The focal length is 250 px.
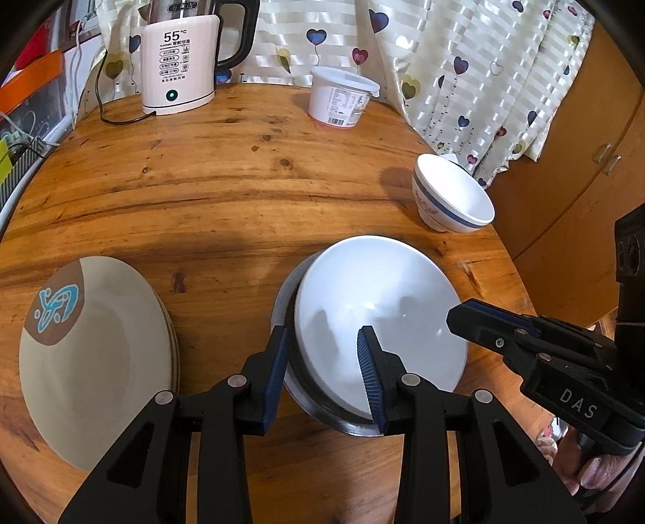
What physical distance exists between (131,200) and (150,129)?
171 mm

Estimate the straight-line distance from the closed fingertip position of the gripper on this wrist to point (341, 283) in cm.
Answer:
3.5

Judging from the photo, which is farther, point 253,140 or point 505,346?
point 253,140

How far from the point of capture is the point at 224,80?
0.40 meters

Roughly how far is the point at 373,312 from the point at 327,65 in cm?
61.0

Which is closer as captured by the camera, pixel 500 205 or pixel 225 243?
pixel 225 243

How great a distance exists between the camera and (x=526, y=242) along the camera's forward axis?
72.2 cm

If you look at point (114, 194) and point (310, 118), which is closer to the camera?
point (114, 194)

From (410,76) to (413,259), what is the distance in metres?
0.64

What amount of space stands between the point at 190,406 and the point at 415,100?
775 millimetres

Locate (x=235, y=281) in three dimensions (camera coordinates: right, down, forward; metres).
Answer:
(-0.066, 0.008, 0.185)

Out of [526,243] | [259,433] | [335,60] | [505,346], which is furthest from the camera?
[526,243]

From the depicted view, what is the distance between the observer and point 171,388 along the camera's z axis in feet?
0.35

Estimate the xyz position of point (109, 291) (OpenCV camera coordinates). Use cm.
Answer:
(-14.3, 1.4, 12.2)

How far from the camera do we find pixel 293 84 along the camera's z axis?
46.2cm

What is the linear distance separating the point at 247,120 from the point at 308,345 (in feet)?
1.17

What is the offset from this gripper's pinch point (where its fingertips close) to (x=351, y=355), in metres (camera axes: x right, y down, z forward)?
(0.019, 0.016, 0.010)

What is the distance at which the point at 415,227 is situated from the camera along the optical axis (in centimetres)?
27.2

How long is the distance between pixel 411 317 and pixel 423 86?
2.169ft

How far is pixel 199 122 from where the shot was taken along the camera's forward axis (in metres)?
0.30

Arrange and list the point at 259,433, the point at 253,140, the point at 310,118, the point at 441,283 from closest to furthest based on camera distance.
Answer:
the point at 259,433
the point at 441,283
the point at 253,140
the point at 310,118

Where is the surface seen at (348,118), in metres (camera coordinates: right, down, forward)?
(0.045, -0.249, 0.351)

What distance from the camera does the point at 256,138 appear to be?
0.973ft

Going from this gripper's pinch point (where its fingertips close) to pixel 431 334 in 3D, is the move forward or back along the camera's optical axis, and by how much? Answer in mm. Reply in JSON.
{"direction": "forward", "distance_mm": 20}

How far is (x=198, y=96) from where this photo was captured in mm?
309

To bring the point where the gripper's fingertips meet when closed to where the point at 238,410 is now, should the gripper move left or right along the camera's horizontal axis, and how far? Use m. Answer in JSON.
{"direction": "left", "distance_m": 0.026}

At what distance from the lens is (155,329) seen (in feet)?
0.39
